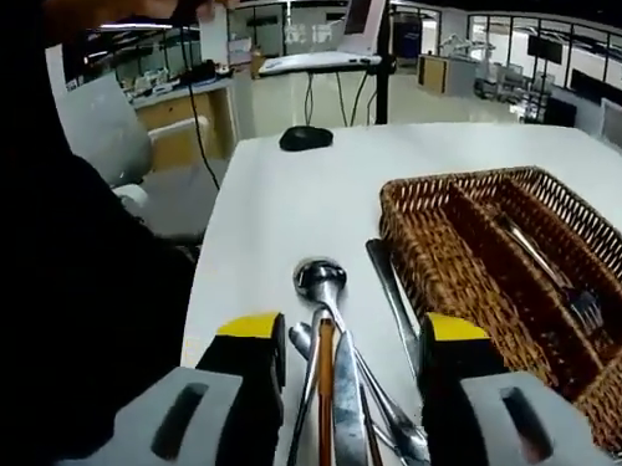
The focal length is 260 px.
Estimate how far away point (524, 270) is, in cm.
17.1
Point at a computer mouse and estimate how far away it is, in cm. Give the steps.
Location: (300, 138)
Edge pixels: (280, 138), (332, 138)
Span in pixels = 332 - 280 = 52 px
True span ≈ 9.6 cm
Depth = focal length · true span / span in pixels = 260 · 9.6 / 52 = 48.0 cm
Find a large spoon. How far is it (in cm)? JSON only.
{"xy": [319, 278], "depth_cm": 22.0}
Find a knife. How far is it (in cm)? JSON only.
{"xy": [347, 403], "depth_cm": 13.3}
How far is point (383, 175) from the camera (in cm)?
38.3
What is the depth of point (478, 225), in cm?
23.4
